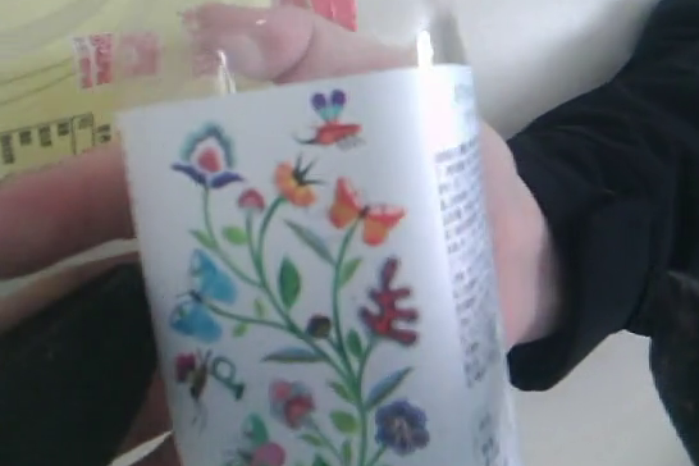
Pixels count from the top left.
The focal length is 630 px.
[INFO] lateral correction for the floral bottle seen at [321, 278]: left
